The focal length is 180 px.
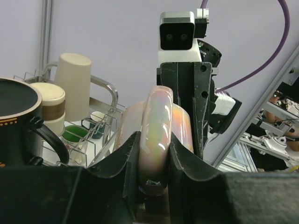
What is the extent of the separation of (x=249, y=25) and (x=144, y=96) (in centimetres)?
52.0

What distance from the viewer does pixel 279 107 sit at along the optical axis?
2.847 ft

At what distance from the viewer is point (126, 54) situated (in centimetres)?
82.2

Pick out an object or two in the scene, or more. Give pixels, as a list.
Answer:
- green cup [75, 135]

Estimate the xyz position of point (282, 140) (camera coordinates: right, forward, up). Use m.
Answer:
(0.945, 1.302, -0.208)

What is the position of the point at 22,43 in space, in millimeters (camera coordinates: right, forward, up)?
(-543, 758, 291)

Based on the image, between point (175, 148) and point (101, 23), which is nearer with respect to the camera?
point (175, 148)

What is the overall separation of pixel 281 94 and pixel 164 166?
93.7 cm

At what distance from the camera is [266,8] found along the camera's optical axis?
0.648 m

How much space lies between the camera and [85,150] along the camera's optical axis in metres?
0.697

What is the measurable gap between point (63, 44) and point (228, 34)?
0.737 m

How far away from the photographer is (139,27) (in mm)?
764

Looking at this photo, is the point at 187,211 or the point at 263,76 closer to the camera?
the point at 187,211

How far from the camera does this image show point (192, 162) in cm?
8.3

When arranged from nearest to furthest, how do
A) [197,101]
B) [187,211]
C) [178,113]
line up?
1. [187,211]
2. [178,113]
3. [197,101]

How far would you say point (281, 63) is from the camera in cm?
71.5

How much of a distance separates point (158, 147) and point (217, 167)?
0.959 metres

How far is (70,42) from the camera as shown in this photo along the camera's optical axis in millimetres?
848
